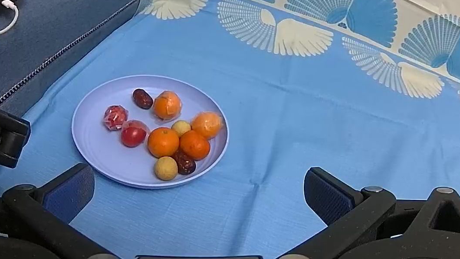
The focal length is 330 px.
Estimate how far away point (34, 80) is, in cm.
41.9
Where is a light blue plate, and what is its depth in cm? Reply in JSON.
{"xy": [128, 166], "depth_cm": 37.3}
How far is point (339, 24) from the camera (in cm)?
70.7
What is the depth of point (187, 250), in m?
0.301
